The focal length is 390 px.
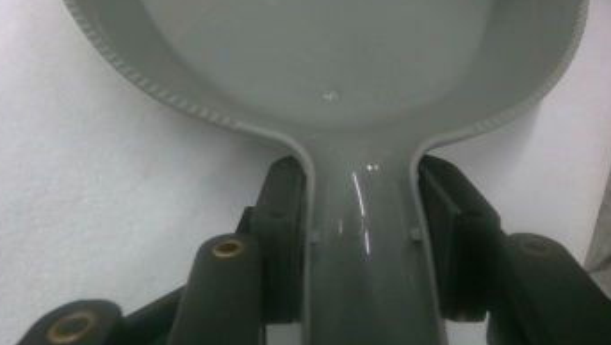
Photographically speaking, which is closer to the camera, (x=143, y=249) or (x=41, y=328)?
(x=41, y=328)

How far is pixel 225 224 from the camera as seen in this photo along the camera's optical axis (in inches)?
4.68

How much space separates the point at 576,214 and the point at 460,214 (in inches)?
3.50

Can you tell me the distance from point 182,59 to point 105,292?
0.259 ft

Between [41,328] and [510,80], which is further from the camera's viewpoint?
[510,80]

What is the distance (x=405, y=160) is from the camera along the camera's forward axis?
9.1cm

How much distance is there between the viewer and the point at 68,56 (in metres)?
0.133

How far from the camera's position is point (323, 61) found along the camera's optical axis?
144mm

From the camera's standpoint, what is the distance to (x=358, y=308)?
7.7 centimetres

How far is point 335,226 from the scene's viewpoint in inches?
3.38

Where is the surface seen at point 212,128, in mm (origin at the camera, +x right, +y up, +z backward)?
(-30, 14, -125)

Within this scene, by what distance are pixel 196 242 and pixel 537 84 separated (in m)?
0.113

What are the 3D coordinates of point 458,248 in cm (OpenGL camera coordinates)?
(3.0, -1.5, -7.4)

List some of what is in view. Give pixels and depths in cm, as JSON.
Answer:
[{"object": "dustpan", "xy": [328, 29], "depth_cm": 15.3}]

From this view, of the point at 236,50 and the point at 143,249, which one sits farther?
the point at 236,50

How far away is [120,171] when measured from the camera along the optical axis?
12.1 cm

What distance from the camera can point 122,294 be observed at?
0.110 meters

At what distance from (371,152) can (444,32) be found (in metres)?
0.095
